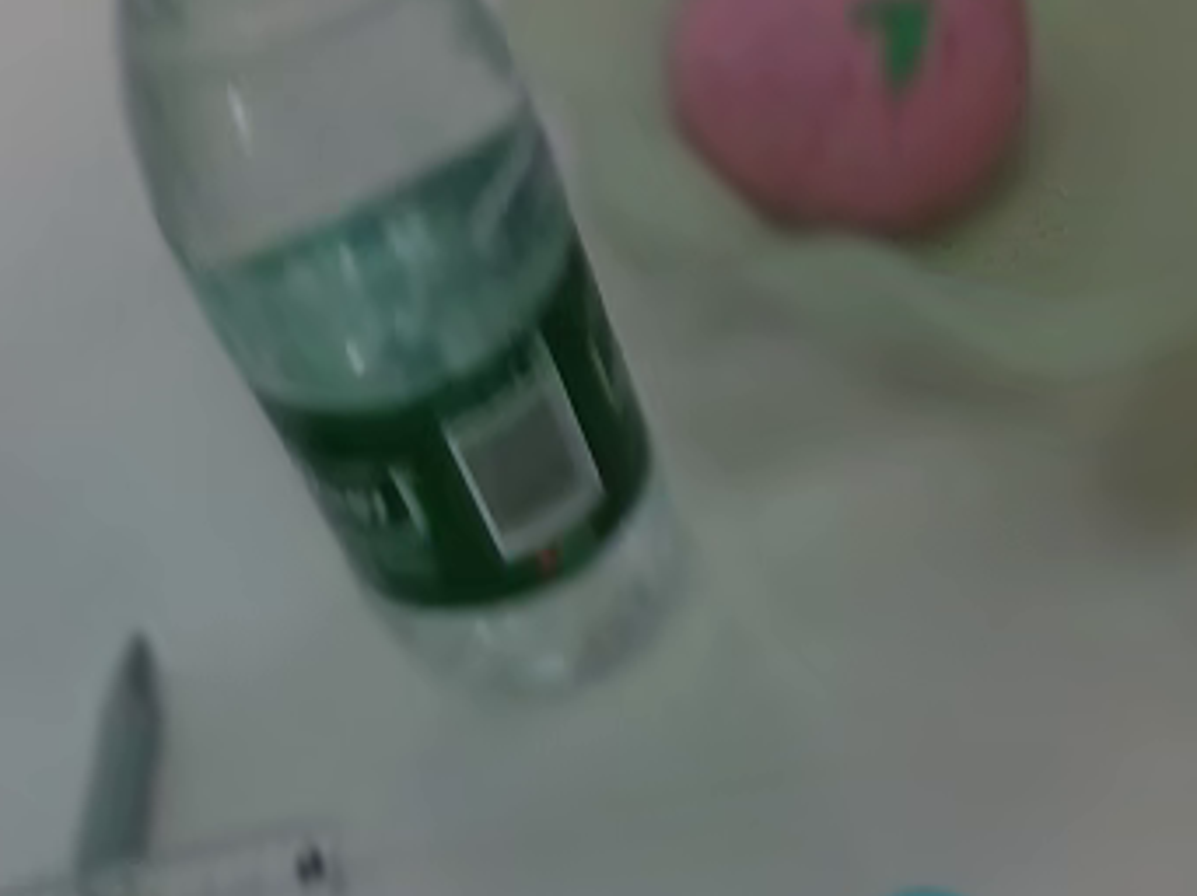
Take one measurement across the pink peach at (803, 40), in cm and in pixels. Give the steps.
Real span ≈ 6.5 cm
Edge pixels: (674, 26), (1029, 66)
Apparent span = √((1029 − 674)² + (66 − 26)²) = 357 px
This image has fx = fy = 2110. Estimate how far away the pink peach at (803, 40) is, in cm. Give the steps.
Distance from the camera = focal length × real span / apparent span = 2110 × 6.5 / 357 = 38.4 cm
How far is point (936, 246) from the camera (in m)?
0.414
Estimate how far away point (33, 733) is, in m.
0.424
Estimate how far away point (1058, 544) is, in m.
0.370
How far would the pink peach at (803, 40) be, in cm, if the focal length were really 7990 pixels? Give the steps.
Distance from the camera = focal length × real span / apparent span = 7990 × 6.5 / 357 = 145.5 cm
